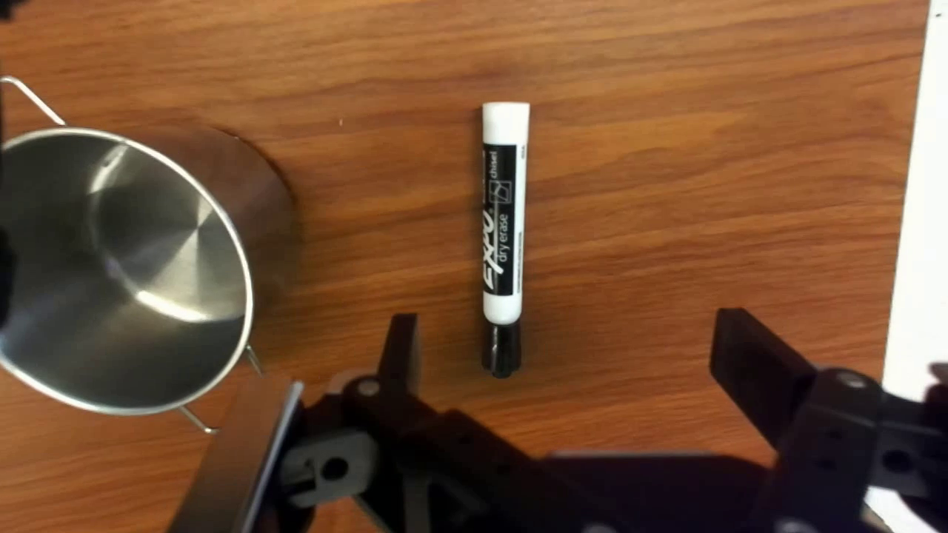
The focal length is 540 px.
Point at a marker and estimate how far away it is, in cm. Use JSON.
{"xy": [505, 113], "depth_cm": 20.9}
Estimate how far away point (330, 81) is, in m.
0.22
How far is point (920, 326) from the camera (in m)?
0.26
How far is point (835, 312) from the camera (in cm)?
26.0
